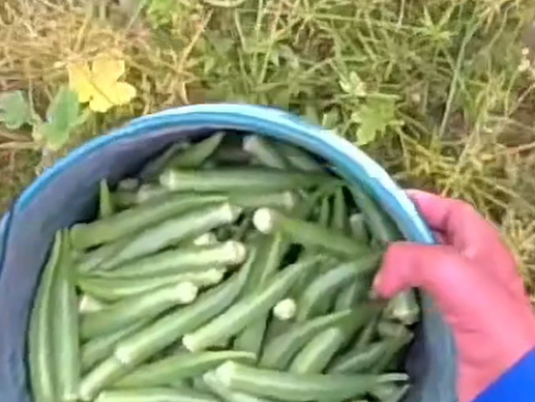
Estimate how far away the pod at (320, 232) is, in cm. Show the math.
Endpoints: (253, 215), (371, 253)
Real size ≈ 8.5 cm
Apparent size = √((371 - 253)² + (253 - 215)²) = 124 px
Focal length ≈ 810 px
Distance = focal length × real size / apparent size = 810 × 8.5 / 124 = 55.5 cm
